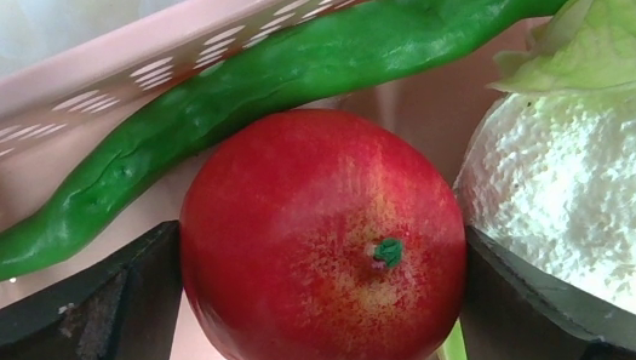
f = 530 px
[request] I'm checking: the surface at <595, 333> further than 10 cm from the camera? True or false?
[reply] False.
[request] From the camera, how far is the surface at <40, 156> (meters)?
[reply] 0.154 m.
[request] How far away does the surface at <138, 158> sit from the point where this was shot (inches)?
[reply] 5.7 in.
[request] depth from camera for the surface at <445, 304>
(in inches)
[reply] 4.6 in.
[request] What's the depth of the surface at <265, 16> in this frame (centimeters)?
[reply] 10.4 cm.
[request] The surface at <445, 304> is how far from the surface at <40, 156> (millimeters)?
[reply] 122 mm.
